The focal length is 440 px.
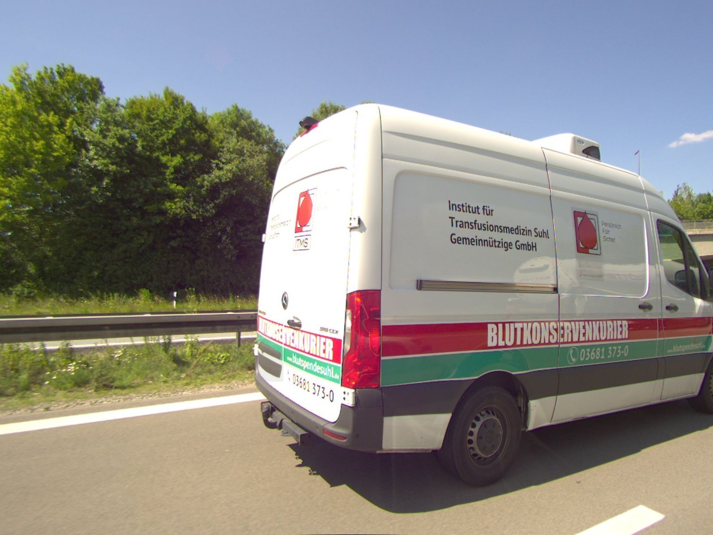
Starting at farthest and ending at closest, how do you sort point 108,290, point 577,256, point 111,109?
point 108,290, point 577,256, point 111,109

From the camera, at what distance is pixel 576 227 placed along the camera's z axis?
3806mm

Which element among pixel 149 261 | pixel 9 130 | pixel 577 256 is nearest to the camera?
pixel 9 130

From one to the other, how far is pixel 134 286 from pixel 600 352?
27.0 meters

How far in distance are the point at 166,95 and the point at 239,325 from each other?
3.84 feet

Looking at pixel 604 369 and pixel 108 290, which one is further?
pixel 108 290

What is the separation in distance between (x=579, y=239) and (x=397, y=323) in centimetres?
202

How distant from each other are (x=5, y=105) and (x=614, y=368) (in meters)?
4.51

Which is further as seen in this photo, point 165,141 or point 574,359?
point 574,359

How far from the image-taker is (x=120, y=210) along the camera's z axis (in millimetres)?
25926

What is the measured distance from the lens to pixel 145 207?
89.8 ft

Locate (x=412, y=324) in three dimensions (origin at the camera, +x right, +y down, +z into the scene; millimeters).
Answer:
(373, 364, 2904)

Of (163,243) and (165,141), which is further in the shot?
(163,243)

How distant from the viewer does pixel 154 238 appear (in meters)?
27.5

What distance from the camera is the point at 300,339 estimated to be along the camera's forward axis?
249 cm

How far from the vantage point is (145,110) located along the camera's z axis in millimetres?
2118

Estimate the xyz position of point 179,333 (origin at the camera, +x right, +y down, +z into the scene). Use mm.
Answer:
(-864, 311, 2134)

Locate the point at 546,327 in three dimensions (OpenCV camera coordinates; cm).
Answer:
(157, 47, 362)

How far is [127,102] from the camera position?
2.07 m

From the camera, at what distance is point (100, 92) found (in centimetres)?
203

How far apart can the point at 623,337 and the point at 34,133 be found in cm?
457

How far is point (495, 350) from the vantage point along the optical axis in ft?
10.5

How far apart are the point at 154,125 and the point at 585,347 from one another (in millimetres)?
3607
